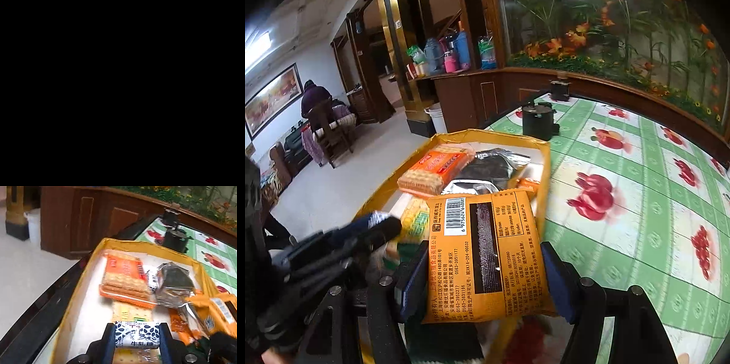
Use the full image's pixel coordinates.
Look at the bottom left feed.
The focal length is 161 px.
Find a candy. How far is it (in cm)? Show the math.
Position in the image: (137, 336)
Edge pixels: (137, 321), (137, 348)
Size in pixels = 348 - 321 = 27 px
Physical size ≈ 2.0 cm
Distance = focal length × physical size / size in pixels = 161 × 2.0 / 27 = 11.9 cm
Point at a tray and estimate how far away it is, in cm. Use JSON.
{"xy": [97, 255], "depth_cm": 22.7}
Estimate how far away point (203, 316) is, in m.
0.134
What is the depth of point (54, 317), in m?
0.165
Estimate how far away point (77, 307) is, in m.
0.164
